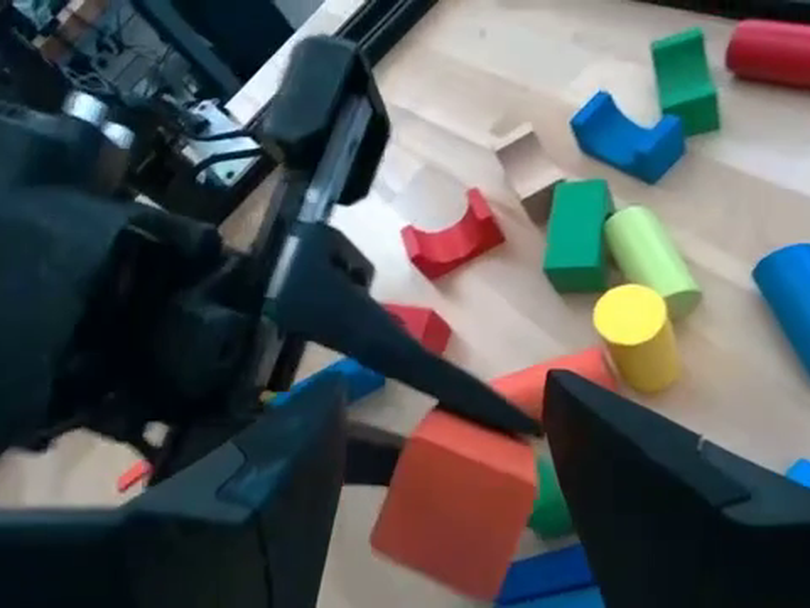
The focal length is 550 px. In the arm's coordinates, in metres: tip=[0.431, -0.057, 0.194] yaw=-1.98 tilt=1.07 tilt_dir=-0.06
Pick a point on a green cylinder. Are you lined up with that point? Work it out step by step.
Green cylinder: at (652, 262)
Spot straight below the gripper: (508, 445)
Gap right in the picture ≈ 0.040 m
Gap up in the picture ≈ 0.131 m
Picture right, in the arm's axes = (cos(yaw), sin(yaw)) = (cos(-1.98), sin(-1.98)) = (-0.398, -0.917)
Picture up, in the arm's axes = (-sin(yaw), cos(yaw)) = (0.917, -0.398)
Move = gap right × picture right + gap up × picture up = 0.040 × (-0.398, -0.917) + 0.131 × (0.917, -0.398) = (0.104, -0.089) m
Goal = tip + move = (0.431, -0.057) + (0.104, -0.089) = (0.535, -0.146) m
Length of the move = √(0.104² + (-0.089)²) = 0.137 m
Lined up (within 0.02 m)? 0.137 ≥ 0.02, so no
